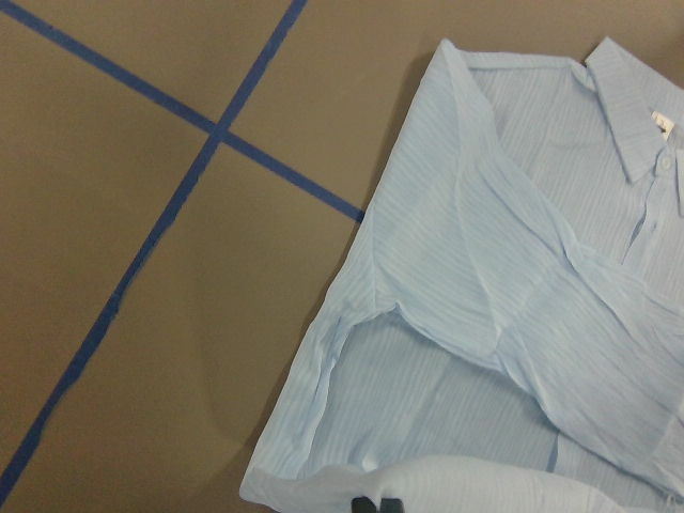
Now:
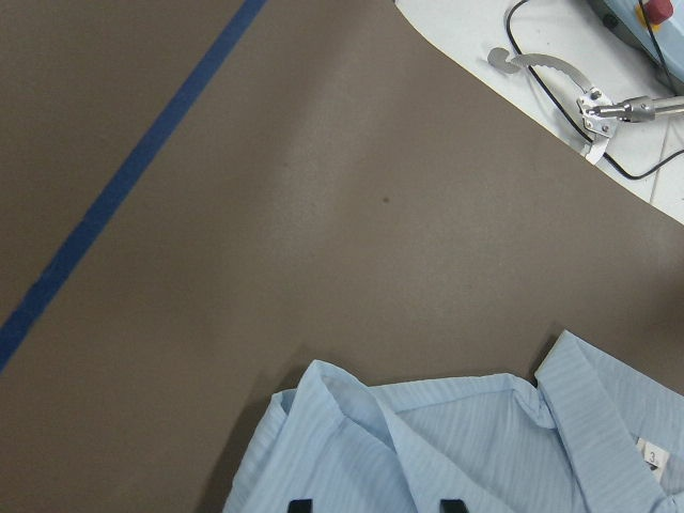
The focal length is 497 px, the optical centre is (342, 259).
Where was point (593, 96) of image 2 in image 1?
out of view
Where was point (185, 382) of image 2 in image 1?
[385, 33]
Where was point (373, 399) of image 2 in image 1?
[485, 58]
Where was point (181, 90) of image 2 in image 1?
out of view
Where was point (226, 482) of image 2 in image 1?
[409, 86]
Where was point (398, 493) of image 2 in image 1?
[499, 110]
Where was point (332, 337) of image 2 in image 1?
[461, 21]
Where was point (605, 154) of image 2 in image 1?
out of view
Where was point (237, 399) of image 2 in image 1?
[412, 46]
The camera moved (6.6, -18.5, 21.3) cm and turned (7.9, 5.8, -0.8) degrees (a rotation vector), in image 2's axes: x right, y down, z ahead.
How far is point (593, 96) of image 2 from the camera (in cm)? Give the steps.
In image 1: out of view, so can't triangulate
Depth by eye ≈ 49.3 cm
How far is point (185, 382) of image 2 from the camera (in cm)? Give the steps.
In image 1: (385, 33)
Lens distortion: small
With the camera's turn undone = (385, 33) rotated by (-7.9, -5.8, 0.8) degrees = (336, 112)
Parallax in y = 112 - 382 = -270 px
Pixels from centre = 112 - 259 = -147 px
Depth = (focal length · move down - pixels from centre · move ahead) / parallax = (497 · (-18.5) - (-147) · 21.3) / (-270) = (-9194.5 - (-3131.1)) / (-270) = -6063.4 / (-270) = 22.5 cm
